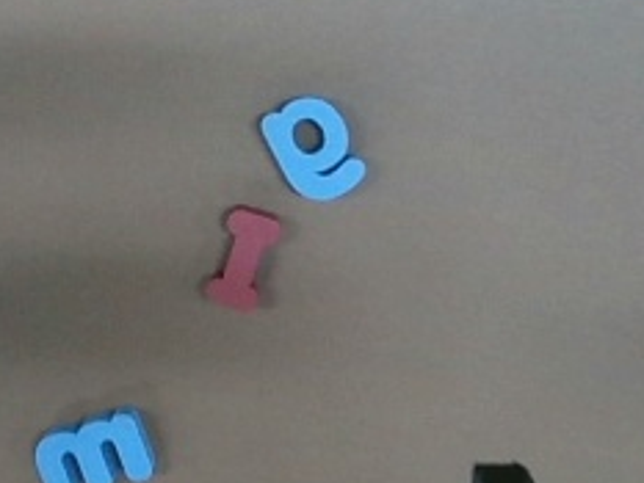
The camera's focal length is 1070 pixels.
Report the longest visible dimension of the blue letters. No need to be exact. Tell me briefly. Estimated 3 centimeters.
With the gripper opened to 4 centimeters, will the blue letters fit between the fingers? Yes
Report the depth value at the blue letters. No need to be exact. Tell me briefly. 33 centimeters, roughly.
